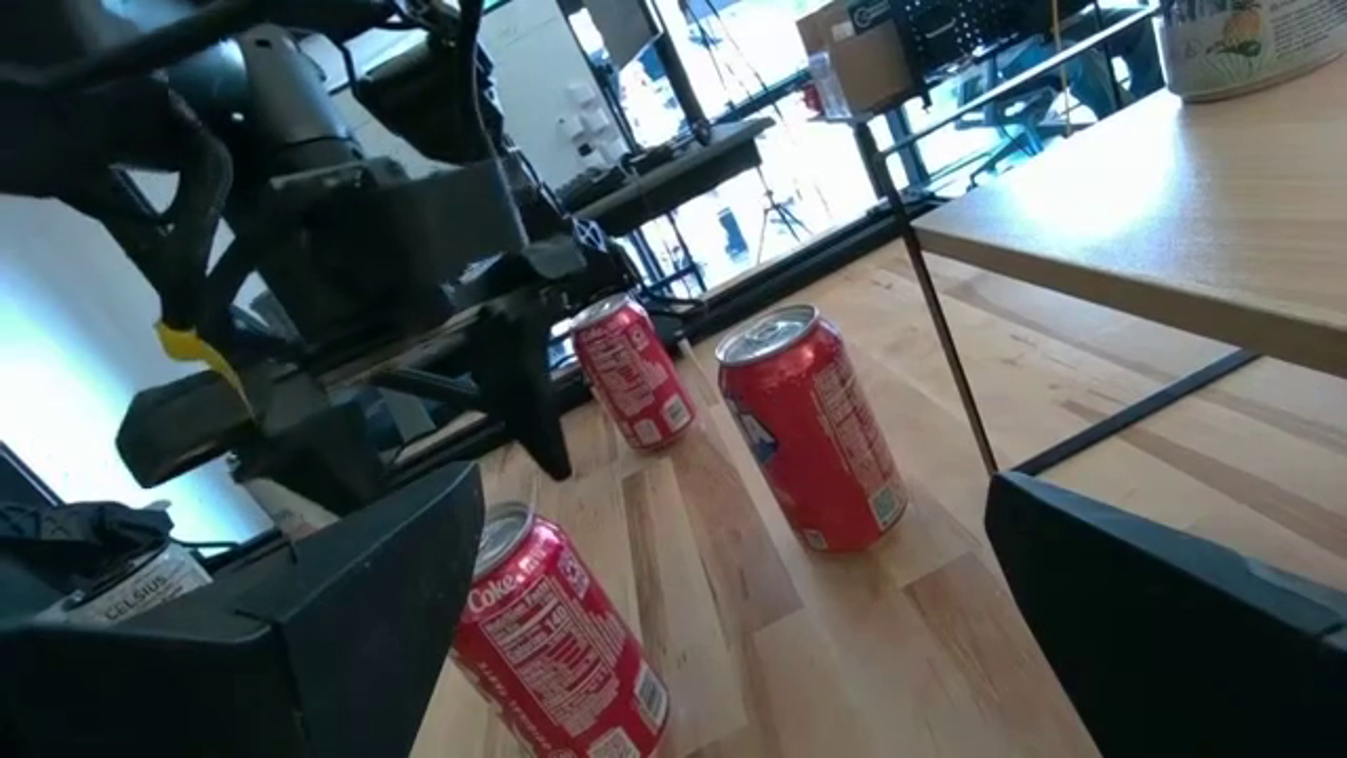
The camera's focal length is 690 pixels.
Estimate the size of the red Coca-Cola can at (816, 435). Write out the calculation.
Real size ≈ 13.1 cm
Edges: (758, 319), (871, 545)
Size in the image = sqrt((871 - 758)^2 + (545 - 319)^2) = 253 px
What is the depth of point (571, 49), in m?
2.987
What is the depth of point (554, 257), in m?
0.304
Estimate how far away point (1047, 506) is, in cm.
9.4
